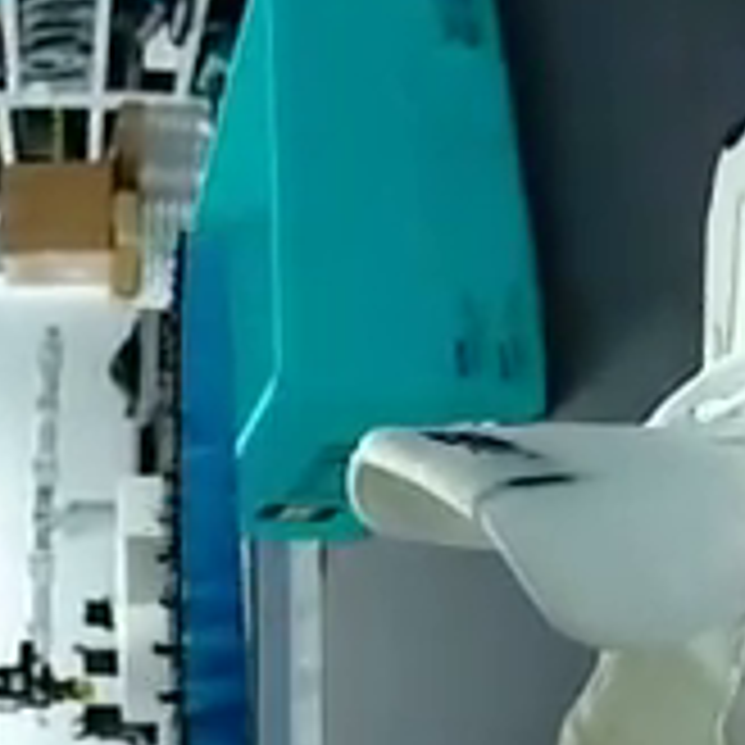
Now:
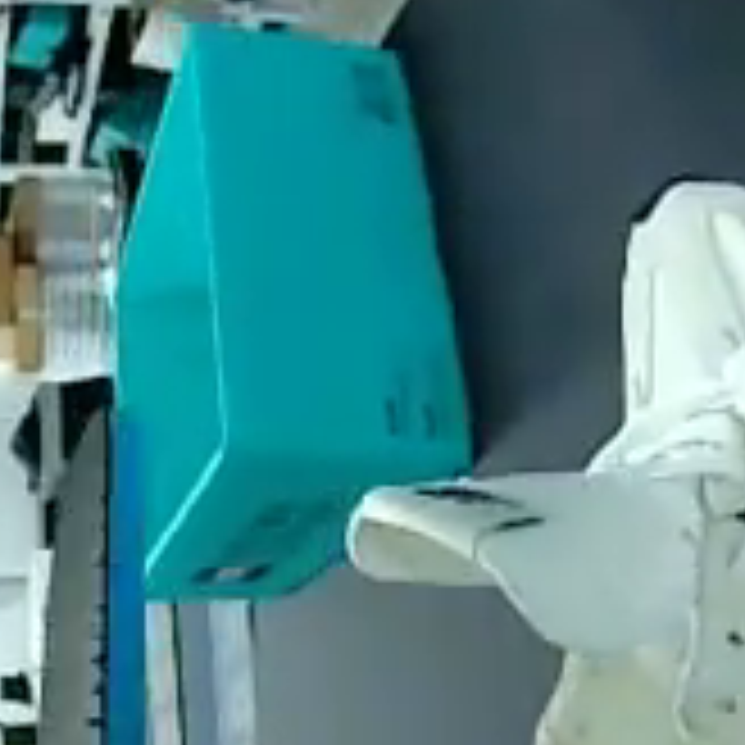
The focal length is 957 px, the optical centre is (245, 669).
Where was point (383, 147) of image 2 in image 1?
[466, 71]
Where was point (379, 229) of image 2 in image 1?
[458, 157]
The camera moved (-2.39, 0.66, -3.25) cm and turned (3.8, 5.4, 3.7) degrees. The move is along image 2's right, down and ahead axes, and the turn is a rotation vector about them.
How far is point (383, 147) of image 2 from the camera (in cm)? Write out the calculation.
Same point in image 1: (466, 71)
Lens distortion: too large to triangulate
Depth ≈ 50.9 cm
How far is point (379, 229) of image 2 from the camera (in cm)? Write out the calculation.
Same point in image 1: (458, 157)
Lens distortion: too large to triangulate
Depth ≈ 49.7 cm
